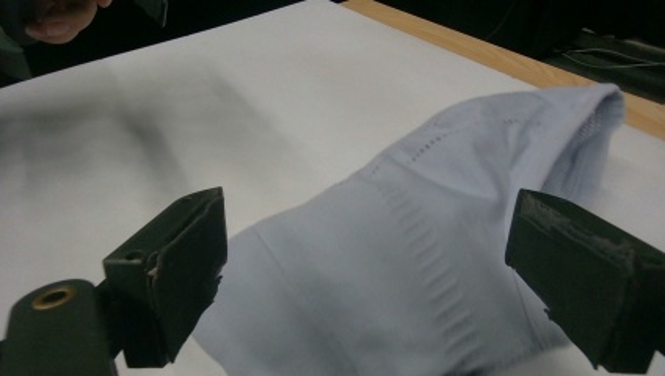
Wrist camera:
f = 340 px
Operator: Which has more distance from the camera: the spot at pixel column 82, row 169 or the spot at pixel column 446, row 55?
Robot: the spot at pixel column 446, row 55
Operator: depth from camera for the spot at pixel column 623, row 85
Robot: 1472 mm
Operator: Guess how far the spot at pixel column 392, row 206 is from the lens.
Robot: 182 mm
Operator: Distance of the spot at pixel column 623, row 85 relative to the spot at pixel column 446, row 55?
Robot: 1557 mm
